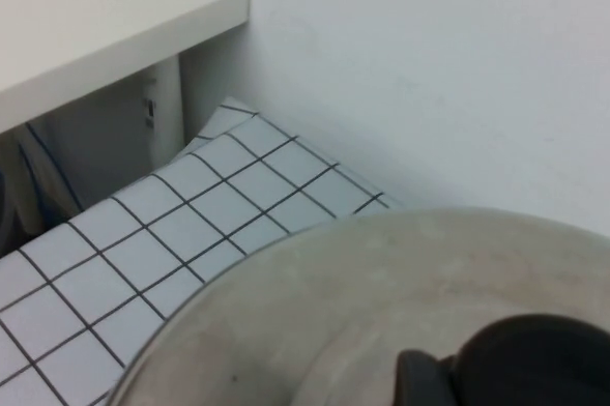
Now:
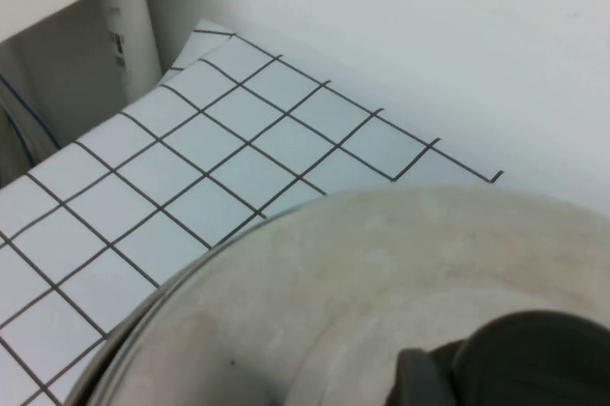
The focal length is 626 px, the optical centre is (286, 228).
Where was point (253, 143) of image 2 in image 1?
[268, 213]
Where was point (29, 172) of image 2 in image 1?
[69, 221]
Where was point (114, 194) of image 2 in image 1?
[145, 247]
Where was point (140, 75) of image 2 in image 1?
[166, 138]
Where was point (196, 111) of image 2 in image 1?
[219, 179]
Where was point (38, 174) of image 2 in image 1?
[78, 223]
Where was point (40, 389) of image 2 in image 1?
out of view
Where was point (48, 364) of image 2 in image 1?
[79, 396]
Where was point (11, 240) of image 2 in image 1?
[52, 282]
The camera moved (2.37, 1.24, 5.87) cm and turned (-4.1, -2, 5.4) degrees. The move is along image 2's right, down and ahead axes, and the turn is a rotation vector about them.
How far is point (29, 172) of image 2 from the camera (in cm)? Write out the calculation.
Same point in image 1: (69, 221)
Lens distortion: small
With the camera's turn undone = (69, 221) rotated by (4.1, 2, -5.4) degrees = (91, 196)
Shift in x = 91 - 29 = 62 px
Pixels from centre = 91 - 286 = -195 px
Depth = (focal length * move right - pixels from centre * move ahead) / shift = (626 * 2.37 - (-195) * 5.87) / 62 = (1483.62 - (-1144.65)) / 62 = 2628.27 / 62 = 42.4 cm
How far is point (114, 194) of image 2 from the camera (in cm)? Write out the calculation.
Same point in image 1: (145, 247)
Lens distortion: small
With the camera's turn undone = (145, 247) rotated by (4.1, 2, -5.4) degrees = (168, 214)
Shift in x = 168 - 114 = 54 px
Pixels from centre = 168 - 286 = -118 px
Depth = (focal length * move right - pixels from centre * move ahead) / shift = (626 * 2.37 - (-118) * 5.87) / 54 = (1483.62 - (-692.66)) / 54 = 2176.28 / 54 = 40.3 cm
